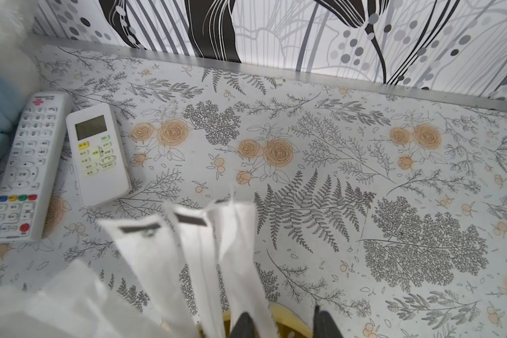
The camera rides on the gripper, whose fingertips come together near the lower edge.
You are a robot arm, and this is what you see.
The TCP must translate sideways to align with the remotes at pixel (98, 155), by 23.1 cm to the left.
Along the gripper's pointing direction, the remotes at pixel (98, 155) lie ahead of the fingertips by 21.4 cm.
